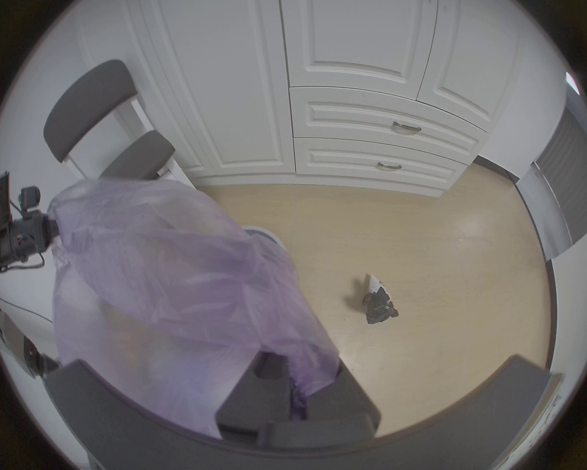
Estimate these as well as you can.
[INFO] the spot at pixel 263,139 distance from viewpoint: 54.1 cm.
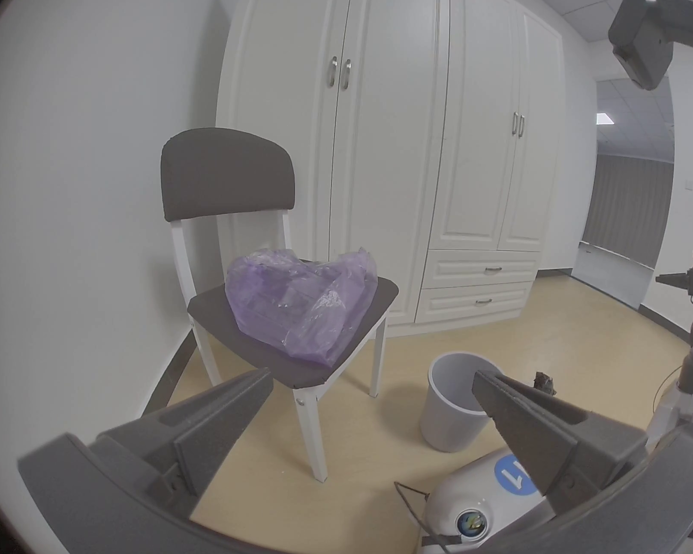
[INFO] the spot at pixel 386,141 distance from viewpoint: 67.2 cm.
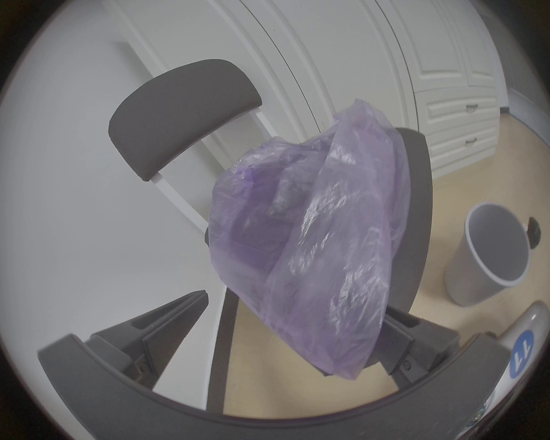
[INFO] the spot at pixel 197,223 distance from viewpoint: 33.1 cm.
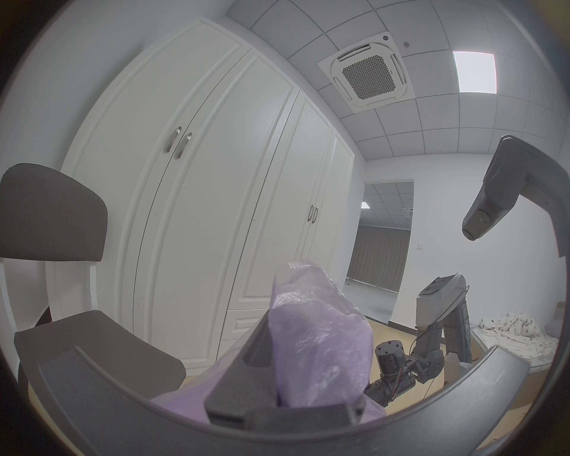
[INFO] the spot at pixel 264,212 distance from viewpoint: 72.5 cm.
